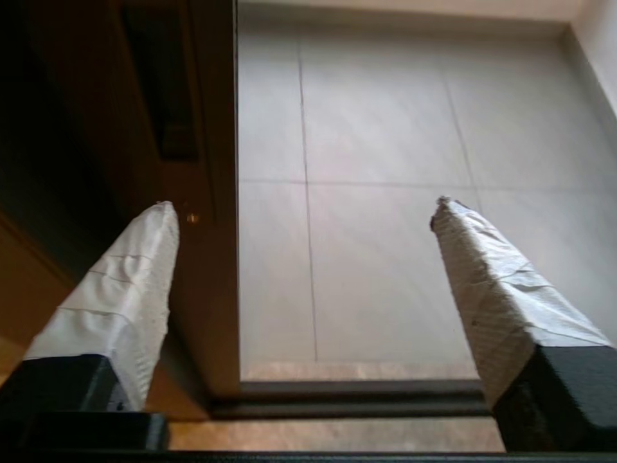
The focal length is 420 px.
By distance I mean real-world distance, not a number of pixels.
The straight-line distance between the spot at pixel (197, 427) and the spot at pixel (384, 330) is 59 cm.
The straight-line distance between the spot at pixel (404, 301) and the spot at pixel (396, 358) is 18 cm.
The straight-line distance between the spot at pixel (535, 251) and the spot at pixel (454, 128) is 54 cm.
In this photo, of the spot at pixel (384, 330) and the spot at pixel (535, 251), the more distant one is the spot at pixel (535, 251).
